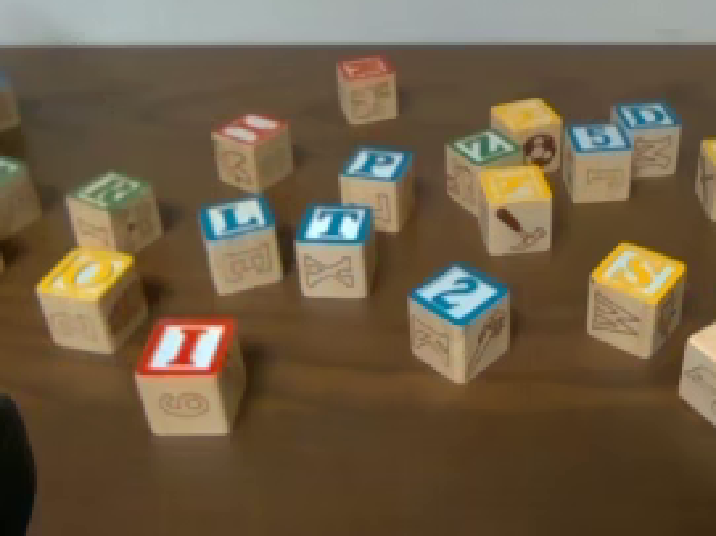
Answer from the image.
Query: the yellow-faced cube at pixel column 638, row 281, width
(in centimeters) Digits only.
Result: 3.8
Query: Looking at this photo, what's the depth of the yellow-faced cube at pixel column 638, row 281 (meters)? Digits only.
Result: 0.343
